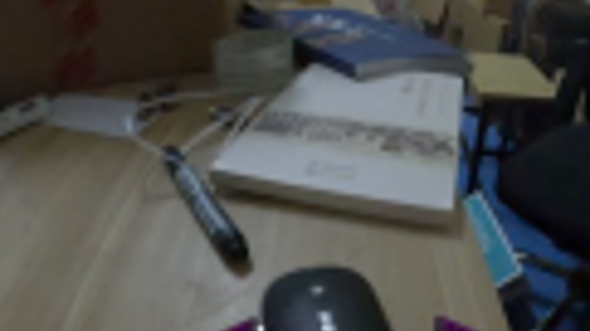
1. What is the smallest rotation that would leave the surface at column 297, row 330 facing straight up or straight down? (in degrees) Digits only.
24
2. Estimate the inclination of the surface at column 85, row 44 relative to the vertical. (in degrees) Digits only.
0
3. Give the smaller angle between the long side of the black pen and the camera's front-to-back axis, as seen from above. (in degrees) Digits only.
30
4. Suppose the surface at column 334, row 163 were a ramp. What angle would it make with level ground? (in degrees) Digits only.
2
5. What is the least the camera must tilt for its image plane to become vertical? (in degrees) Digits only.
33
